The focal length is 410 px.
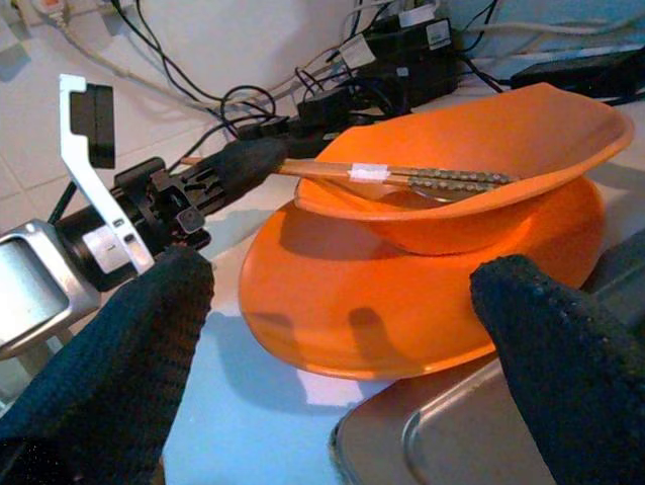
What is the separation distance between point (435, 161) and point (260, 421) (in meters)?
0.226

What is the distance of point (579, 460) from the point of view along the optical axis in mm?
65

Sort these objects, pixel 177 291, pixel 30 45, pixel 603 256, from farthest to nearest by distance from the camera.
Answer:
pixel 30 45 > pixel 603 256 > pixel 177 291

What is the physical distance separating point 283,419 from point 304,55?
693 mm

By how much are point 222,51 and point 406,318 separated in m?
0.637

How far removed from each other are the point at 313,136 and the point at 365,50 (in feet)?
0.625

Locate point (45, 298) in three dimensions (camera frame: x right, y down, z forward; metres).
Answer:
(-0.138, 0.028, 0.201)

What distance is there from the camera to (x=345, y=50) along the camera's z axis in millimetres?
626

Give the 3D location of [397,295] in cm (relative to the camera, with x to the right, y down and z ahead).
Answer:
(4.3, 2.9, 22.8)

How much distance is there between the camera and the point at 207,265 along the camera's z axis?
97 mm

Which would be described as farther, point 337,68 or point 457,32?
point 337,68

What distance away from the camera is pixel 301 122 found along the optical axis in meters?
0.546

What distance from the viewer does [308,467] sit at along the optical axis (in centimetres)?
16.1

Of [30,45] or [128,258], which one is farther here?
[30,45]

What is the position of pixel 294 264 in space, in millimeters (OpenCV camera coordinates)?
(-19, 15, 279)

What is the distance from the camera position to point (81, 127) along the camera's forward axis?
0.694 ft

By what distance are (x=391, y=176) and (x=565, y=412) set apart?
213 millimetres

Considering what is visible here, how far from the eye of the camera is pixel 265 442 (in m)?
0.177

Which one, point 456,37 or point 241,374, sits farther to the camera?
point 456,37

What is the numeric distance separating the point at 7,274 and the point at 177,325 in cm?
17.1

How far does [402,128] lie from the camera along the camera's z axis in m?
0.330

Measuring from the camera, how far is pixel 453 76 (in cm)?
61.1

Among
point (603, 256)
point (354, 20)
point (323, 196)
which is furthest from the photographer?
point (354, 20)
